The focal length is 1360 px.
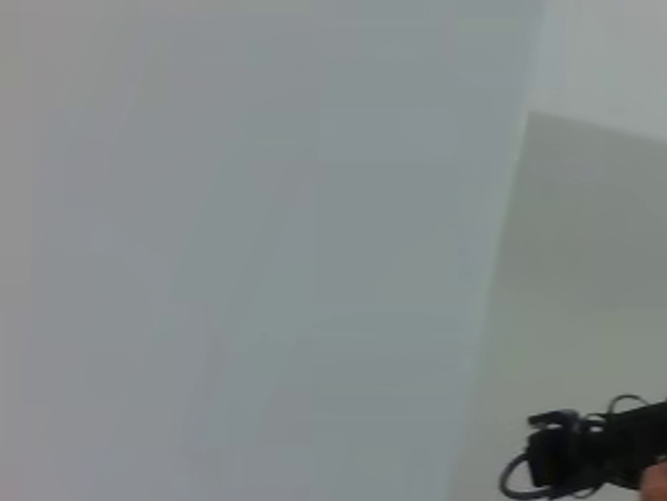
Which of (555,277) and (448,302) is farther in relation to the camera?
(555,277)

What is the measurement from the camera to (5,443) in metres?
0.825

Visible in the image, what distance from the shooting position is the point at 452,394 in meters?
0.865

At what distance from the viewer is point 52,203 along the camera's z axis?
87.5cm

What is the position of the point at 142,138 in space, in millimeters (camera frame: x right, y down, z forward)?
(-122, -72, 894)

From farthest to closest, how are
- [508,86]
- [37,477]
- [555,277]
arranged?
[555,277] > [508,86] > [37,477]

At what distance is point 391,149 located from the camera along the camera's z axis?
911 mm

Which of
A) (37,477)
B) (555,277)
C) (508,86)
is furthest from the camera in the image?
(555,277)

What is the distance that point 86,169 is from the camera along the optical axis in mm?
884

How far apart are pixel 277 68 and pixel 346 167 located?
0.082 meters

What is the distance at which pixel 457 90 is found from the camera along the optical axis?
931mm

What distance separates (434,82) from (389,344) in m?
0.189

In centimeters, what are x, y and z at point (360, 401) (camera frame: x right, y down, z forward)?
(1.7, 9.4, 85.4)

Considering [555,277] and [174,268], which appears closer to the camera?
[174,268]

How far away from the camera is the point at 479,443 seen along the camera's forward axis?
1804 millimetres

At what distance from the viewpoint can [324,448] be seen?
842mm

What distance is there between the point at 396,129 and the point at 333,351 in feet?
0.526

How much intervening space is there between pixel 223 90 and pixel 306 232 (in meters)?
0.111

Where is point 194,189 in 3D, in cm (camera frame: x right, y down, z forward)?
(-8.9, -3.9, 88.6)

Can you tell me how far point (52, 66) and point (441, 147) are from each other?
25.7cm

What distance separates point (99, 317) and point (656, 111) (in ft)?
4.427

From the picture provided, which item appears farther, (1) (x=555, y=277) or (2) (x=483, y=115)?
(1) (x=555, y=277)

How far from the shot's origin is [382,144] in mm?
911
